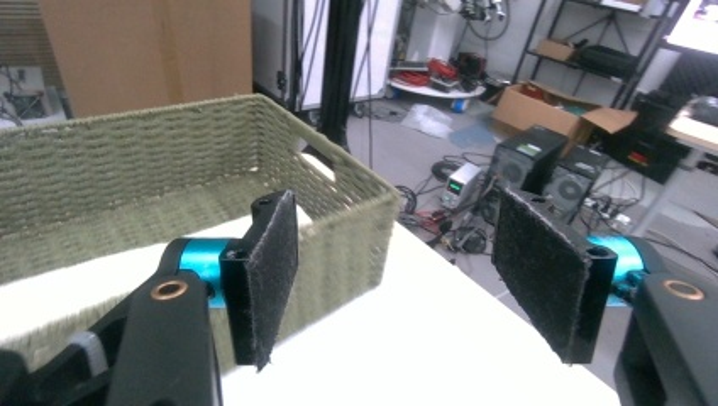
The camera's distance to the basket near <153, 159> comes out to 425 mm.
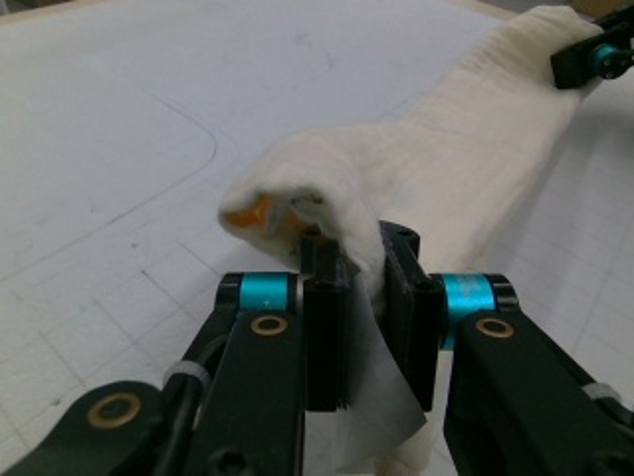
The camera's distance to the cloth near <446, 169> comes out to 195 mm.
